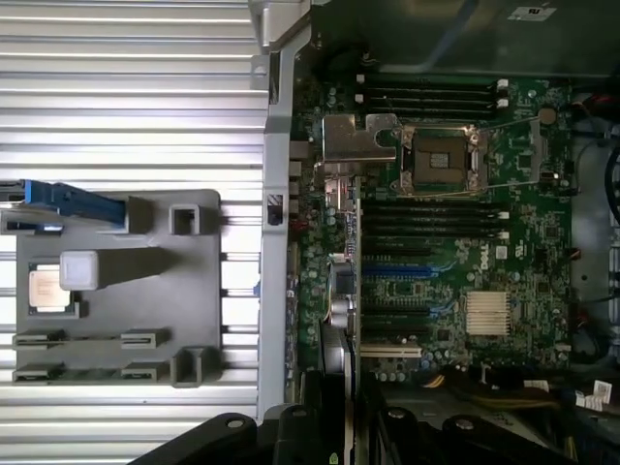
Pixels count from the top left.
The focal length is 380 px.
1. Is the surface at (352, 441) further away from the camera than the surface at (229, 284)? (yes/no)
No
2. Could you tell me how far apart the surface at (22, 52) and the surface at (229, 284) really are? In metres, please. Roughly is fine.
0.35 meters
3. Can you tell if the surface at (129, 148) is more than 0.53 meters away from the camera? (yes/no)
No
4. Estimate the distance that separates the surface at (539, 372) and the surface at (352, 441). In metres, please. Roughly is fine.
0.35 meters
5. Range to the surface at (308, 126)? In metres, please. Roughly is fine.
0.40 meters
